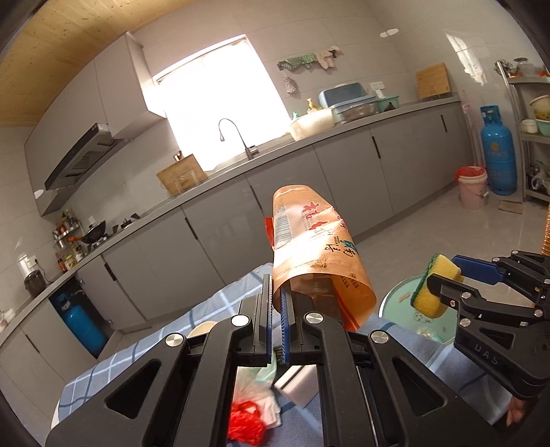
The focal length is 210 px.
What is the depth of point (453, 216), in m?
1.061
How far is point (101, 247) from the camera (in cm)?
118.4
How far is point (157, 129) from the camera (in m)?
1.516
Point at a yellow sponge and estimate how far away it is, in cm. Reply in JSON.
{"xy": [426, 303], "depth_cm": 13.8}
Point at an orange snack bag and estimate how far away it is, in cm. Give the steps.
Location: (316, 252)
Endpoints: (272, 277), (354, 244)
Apparent span = √((354 - 272)² + (277 - 244)²) = 88 px
Real span ≈ 5.4 cm
Depth = focal length × real span / apparent span = 210 × 5.4 / 88 = 12.9 cm
